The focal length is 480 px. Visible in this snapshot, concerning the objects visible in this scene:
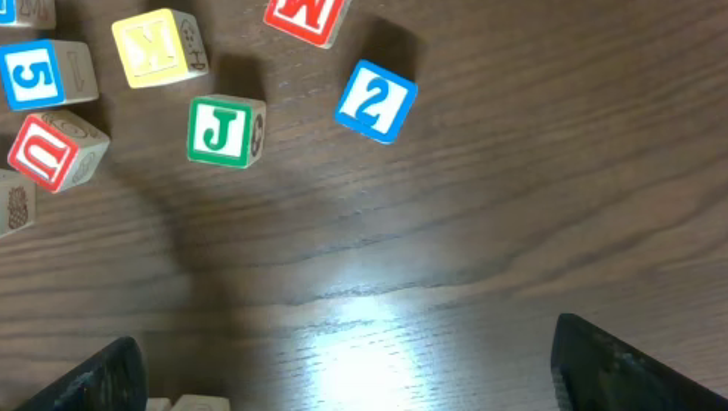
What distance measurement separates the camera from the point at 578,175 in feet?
0.824

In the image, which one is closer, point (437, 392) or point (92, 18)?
point (92, 18)

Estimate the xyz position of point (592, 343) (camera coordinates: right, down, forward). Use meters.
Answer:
(0.038, 0.023, 0.083)

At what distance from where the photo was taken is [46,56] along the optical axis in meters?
0.213

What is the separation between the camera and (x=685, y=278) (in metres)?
0.264

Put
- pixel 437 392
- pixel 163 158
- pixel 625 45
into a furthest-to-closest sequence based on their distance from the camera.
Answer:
pixel 437 392 > pixel 163 158 > pixel 625 45

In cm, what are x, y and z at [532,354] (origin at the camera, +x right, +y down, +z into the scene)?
(9.5, 8.4, 28.0)

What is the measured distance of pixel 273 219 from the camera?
0.863 feet

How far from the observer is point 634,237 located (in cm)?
25.9

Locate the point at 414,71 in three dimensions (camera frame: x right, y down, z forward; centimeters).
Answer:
(2.5, -6.7, 24.0)

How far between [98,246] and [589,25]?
288 mm

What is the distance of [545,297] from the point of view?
270 mm

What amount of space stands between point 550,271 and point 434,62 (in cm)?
12.7

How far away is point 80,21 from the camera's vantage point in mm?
237

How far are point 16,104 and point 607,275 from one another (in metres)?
0.314

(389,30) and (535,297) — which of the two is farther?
(535,297)

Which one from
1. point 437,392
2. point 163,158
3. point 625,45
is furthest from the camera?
point 437,392

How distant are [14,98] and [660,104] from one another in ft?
1.034

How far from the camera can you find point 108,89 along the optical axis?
0.246 meters

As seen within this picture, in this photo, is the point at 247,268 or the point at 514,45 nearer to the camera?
the point at 514,45

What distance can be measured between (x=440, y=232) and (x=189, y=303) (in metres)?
0.152

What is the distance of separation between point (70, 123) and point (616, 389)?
0.849 ft

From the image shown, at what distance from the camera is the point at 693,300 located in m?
0.268
